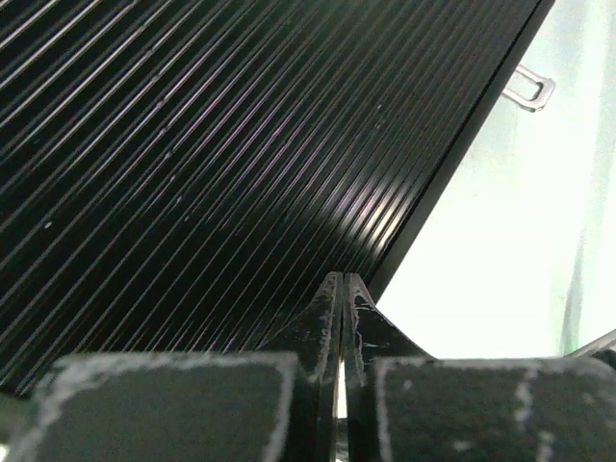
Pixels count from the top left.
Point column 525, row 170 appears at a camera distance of 35.0 centimetres.
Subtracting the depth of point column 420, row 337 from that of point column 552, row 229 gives 10.5 centimetres.
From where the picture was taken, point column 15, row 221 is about 11.4 centimetres away.
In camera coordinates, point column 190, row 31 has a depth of 13.0 centimetres.
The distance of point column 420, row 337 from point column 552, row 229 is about 21.4 centimetres.
